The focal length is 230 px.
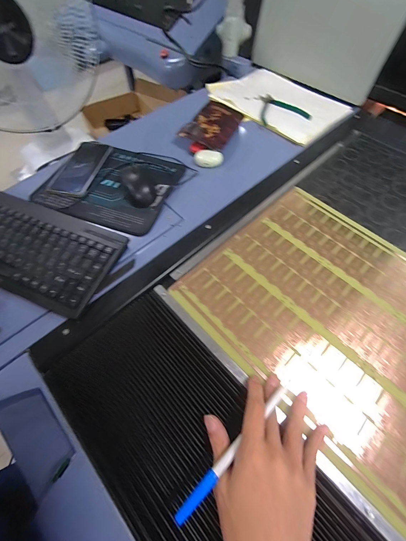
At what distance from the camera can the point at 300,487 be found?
0.679 ft

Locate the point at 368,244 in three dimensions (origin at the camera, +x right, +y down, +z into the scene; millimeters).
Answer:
(288, -45, 405)

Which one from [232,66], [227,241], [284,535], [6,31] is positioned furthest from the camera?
[232,66]

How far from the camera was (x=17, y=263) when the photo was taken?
1.145 feet

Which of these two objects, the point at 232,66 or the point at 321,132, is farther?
the point at 232,66

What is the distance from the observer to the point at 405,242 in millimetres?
412

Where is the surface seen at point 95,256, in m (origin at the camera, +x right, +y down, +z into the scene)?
(-0.166, -0.021, 0.353)

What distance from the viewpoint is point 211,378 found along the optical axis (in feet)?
0.984

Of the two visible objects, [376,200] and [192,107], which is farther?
[192,107]

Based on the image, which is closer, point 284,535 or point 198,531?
point 284,535

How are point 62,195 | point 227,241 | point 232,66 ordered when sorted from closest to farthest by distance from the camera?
point 227,241 → point 62,195 → point 232,66

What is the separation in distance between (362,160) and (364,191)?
10.2cm

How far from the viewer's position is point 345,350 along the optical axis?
31.6 cm

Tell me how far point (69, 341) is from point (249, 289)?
0.881 ft

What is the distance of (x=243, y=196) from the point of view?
1.510 feet

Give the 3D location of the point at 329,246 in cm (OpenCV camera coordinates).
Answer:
(22.0, -4.2, 40.3)

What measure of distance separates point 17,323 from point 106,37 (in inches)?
59.65

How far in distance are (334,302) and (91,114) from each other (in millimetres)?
1108

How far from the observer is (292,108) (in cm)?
60.5

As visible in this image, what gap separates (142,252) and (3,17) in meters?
0.635

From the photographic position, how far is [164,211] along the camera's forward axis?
0.431 metres

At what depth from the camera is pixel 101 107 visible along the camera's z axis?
95.9 cm

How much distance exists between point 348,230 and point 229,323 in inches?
11.11
